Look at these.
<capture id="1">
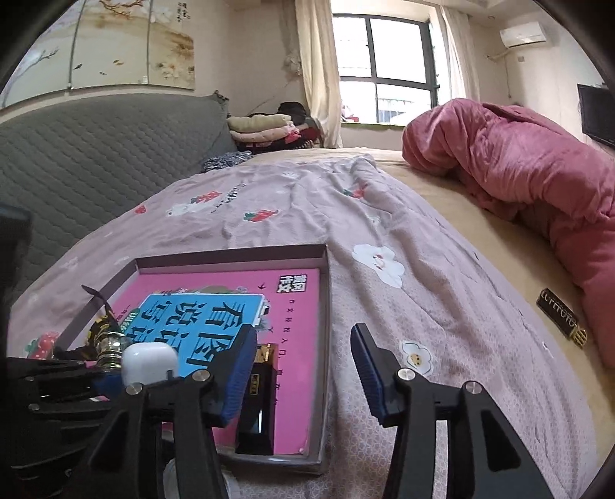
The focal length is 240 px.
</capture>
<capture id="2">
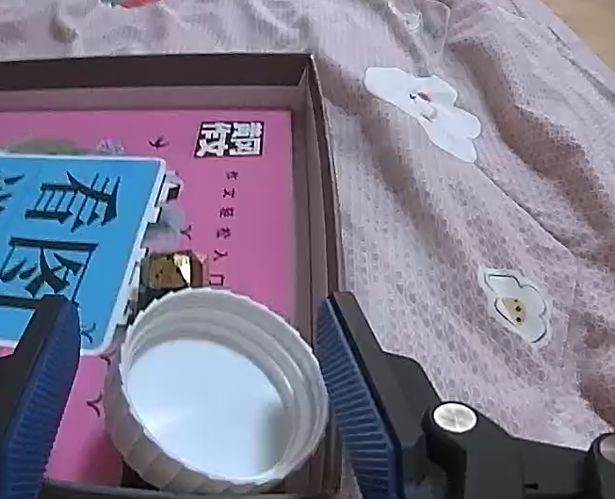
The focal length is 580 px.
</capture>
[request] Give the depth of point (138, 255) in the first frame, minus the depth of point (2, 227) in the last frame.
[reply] 16cm.
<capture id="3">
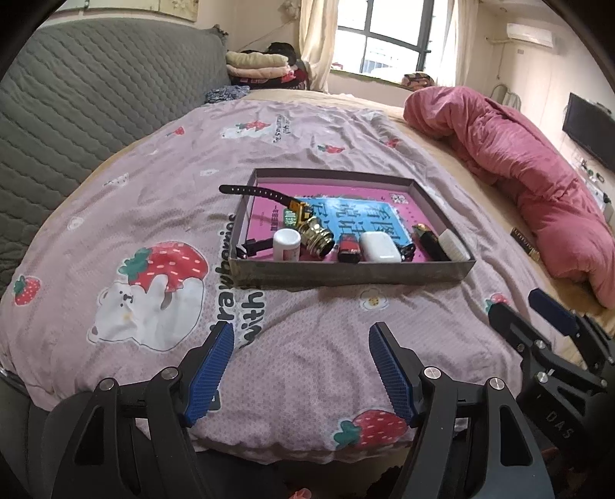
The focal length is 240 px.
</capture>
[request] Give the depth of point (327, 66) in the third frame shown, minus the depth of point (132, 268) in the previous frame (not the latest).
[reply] 164cm.
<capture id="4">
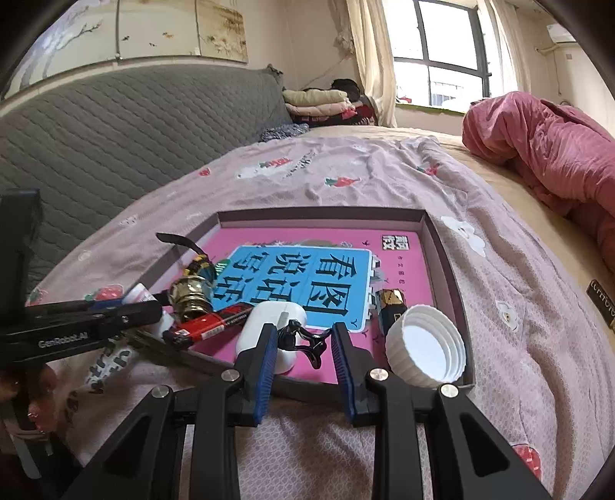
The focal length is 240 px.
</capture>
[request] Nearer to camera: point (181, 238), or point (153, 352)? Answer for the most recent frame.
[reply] Point (153, 352).
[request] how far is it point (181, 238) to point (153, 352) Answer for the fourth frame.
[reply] 14cm.
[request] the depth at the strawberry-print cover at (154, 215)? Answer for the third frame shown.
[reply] 31cm.
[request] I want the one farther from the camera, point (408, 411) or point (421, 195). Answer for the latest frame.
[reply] Point (421, 195).
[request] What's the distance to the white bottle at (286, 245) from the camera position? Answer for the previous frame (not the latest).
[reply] 22cm.
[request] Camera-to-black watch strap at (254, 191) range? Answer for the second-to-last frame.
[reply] 31cm.
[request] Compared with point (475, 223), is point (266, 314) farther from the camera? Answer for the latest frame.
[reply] No.
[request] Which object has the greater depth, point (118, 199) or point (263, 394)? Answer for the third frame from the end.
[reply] Point (118, 199).
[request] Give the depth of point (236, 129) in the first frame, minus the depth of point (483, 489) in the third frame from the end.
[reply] 152cm.
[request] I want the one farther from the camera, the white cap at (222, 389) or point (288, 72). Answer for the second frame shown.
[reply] Point (288, 72).
